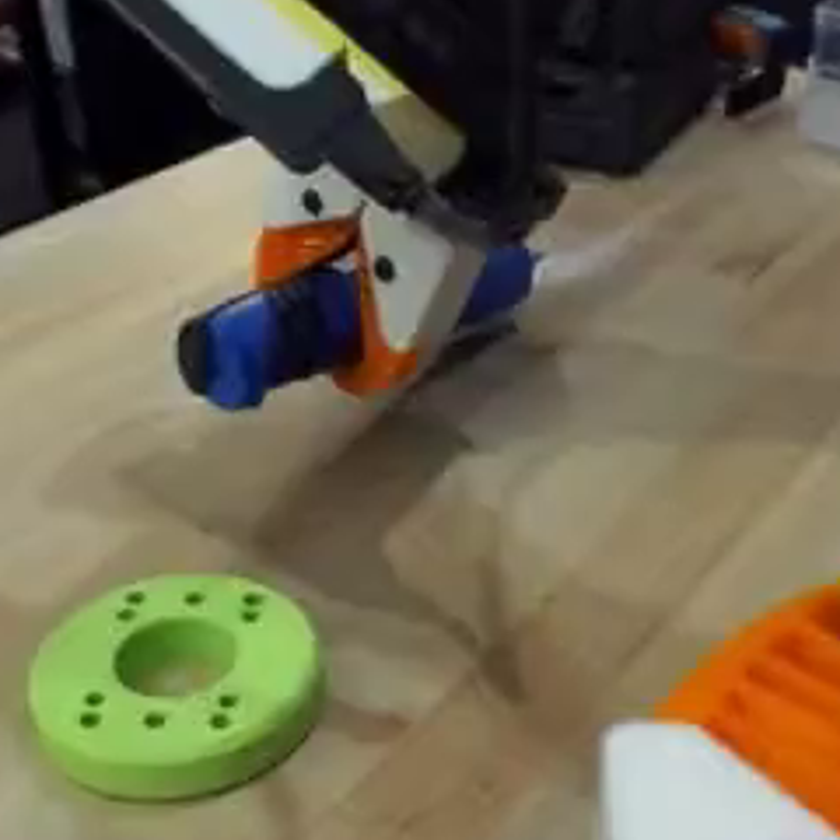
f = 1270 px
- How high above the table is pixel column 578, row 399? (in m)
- 0.000 metres
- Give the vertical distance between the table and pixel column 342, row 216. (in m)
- 0.093 metres
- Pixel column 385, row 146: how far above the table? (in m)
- 0.141 metres
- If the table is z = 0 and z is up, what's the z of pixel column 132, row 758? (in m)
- 0.019 metres
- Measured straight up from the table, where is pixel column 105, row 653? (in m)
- 0.020 metres
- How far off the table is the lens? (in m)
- 0.287 metres
